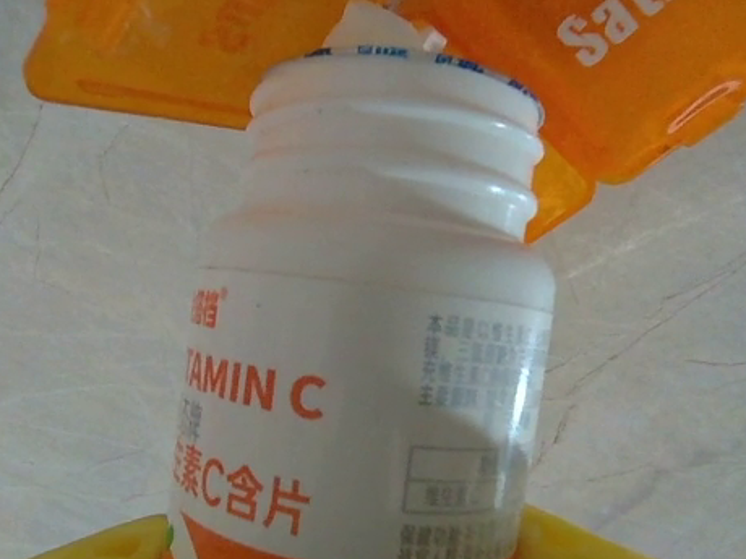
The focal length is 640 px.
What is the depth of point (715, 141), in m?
0.10
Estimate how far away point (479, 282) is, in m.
0.07
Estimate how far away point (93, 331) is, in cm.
16.3
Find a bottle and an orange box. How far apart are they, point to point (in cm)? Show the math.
Bottle: at (373, 300), depth ≈ 6.3 cm
Orange box: at (644, 25), depth ≈ 7.5 cm
Gap across the image ≈ 4.7 cm
Depth gap = 7.5 − 6.3 = 1.2 cm
Distance = √(gap across the image² + depth gap²) = √(4.7² + 1.2²) = 4.9 cm
